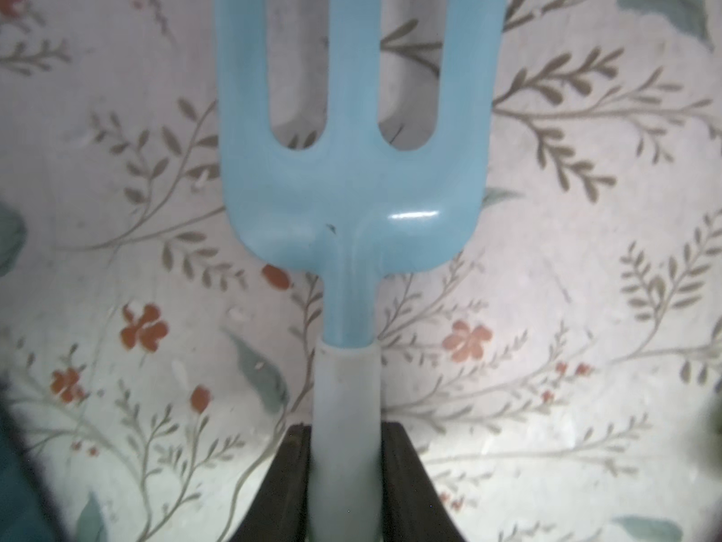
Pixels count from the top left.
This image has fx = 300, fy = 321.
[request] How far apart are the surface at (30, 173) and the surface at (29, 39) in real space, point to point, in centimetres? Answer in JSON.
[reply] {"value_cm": 3.3}
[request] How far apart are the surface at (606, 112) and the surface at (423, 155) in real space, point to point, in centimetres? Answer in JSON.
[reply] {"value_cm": 4.9}
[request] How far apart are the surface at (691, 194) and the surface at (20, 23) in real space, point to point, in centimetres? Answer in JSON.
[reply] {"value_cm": 18.4}
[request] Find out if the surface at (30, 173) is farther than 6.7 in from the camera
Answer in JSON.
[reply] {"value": false}
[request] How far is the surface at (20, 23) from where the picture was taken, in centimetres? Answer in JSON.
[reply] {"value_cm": 7.8}
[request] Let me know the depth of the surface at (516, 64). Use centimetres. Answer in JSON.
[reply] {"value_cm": 7.8}
